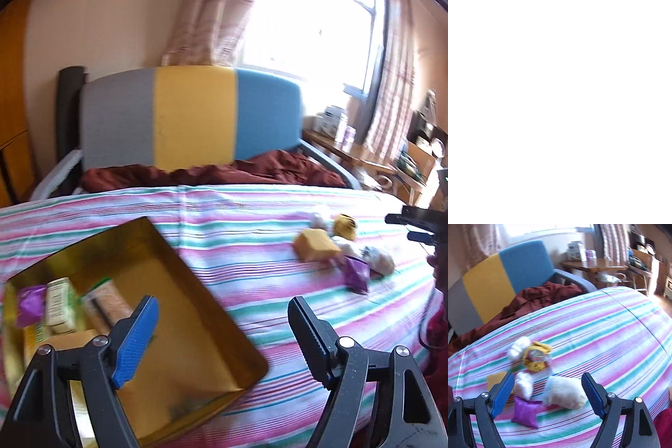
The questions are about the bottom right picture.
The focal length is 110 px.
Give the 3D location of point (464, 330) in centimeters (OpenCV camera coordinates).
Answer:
(-92.0, -7.7, 71.8)

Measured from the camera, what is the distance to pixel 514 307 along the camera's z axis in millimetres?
480

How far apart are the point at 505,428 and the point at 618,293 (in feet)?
2.001

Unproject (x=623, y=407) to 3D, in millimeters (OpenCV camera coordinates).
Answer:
(53, 54, 58)

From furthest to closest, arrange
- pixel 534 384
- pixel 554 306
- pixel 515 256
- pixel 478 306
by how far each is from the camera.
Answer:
1. pixel 478 306
2. pixel 515 256
3. pixel 554 306
4. pixel 534 384

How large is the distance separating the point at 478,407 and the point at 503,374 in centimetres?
17.4

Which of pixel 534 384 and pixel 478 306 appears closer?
pixel 534 384

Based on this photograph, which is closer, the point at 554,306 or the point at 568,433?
the point at 568,433

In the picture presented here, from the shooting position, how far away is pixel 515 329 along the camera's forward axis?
0.345 metres

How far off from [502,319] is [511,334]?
19.2 cm

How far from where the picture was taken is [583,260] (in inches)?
34.28

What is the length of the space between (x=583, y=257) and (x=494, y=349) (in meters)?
1.123

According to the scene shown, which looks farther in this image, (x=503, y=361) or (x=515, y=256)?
(x=515, y=256)

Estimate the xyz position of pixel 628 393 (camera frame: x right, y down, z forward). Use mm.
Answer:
(146, 112, 159)

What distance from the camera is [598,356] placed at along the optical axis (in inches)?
9.22

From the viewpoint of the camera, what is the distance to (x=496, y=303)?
0.737 metres

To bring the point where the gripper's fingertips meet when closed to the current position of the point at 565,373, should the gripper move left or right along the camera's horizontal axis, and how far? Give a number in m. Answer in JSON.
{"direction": "right", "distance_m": 0.027}

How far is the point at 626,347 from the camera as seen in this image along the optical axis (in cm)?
23.3

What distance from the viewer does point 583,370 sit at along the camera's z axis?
0.719 ft

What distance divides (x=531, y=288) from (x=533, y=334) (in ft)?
1.089

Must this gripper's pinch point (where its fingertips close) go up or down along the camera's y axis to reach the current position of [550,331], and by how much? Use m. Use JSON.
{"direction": "up", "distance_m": 0.059}

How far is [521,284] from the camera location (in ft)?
2.438

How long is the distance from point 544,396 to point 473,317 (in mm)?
959

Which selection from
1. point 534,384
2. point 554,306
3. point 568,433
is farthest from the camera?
point 554,306

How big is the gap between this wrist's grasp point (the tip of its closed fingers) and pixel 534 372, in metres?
0.123

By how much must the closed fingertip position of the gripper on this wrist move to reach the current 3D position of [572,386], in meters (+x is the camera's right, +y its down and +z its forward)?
(0.036, 0.037, 0.035)

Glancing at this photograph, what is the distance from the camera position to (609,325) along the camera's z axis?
0.957ft
